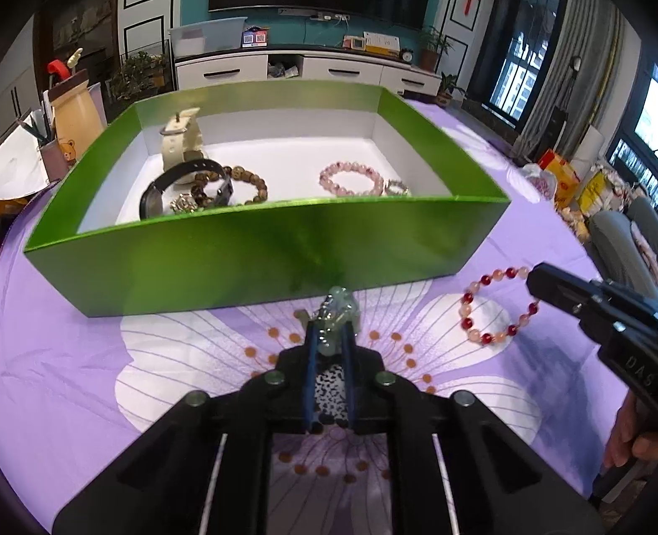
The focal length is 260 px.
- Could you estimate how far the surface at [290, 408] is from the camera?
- 68 millimeters
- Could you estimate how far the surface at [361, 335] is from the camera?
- 142 millimeters
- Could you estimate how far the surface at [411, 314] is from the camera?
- 154 millimeters
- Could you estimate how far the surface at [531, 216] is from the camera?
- 256 millimeters
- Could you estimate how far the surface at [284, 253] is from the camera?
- 111 millimeters
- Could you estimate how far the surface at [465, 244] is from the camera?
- 144 millimeters
